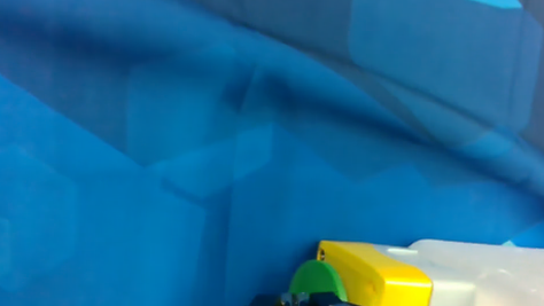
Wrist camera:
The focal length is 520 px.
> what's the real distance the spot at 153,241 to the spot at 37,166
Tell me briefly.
Roughly 6.7 centimeters.
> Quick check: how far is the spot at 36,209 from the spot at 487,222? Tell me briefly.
30.0 centimeters
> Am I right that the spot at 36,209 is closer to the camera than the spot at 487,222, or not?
yep
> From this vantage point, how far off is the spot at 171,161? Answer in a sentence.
It's 27.3 centimeters away.
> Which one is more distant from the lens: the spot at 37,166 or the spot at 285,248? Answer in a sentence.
The spot at 285,248 is more distant.
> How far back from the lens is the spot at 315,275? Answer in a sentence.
It's about 27.8 centimeters away.
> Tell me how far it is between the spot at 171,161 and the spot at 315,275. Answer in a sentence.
I'd say 9.8 centimeters.
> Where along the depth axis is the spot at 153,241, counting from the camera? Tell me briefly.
27.6 centimeters, roughly.
